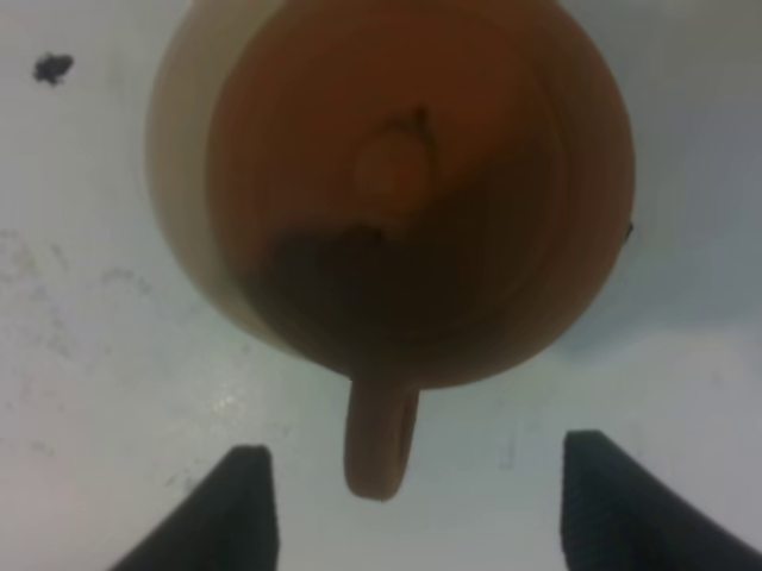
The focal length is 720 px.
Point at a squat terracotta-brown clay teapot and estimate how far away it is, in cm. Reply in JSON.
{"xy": [419, 159], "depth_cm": 12.4}
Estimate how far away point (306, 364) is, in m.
0.201
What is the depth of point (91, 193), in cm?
19.3
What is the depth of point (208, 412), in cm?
20.4
